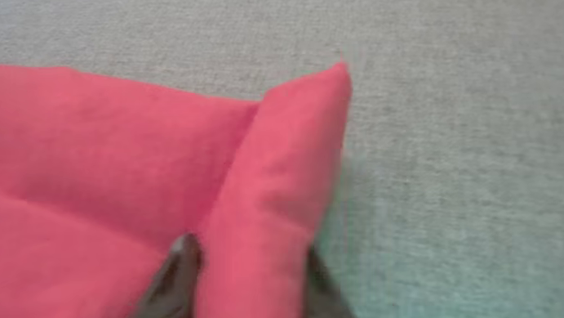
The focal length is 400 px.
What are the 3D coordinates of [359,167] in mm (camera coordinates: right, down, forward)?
(21, 3, 116)

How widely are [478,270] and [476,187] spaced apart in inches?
0.95

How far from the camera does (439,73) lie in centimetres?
14.3

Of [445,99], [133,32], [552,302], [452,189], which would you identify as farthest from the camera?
[133,32]

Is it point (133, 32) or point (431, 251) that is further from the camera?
point (133, 32)

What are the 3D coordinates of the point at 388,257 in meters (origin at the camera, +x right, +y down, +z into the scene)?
(0.026, 0.024, 0.098)

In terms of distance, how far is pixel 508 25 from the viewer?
0.531ft

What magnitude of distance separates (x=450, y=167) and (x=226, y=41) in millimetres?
98

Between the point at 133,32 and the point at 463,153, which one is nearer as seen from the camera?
the point at 463,153

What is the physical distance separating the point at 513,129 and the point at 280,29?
0.301 feet

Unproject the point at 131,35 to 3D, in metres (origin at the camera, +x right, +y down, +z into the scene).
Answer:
(-0.065, -0.053, 0.174)

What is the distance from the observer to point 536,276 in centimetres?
9.4

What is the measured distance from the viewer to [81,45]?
0.568ft

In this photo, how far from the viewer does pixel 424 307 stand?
0.295ft

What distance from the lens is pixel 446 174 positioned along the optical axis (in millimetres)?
114

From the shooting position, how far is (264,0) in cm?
18.9

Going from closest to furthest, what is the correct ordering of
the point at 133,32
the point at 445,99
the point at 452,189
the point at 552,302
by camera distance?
1. the point at 552,302
2. the point at 452,189
3. the point at 445,99
4. the point at 133,32

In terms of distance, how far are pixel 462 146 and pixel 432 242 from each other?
3.3 centimetres

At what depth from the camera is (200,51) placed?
16.1 centimetres

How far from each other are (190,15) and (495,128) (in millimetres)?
130

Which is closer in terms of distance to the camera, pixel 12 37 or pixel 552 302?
pixel 552 302

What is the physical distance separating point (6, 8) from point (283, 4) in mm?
153

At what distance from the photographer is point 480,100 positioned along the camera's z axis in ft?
0.436
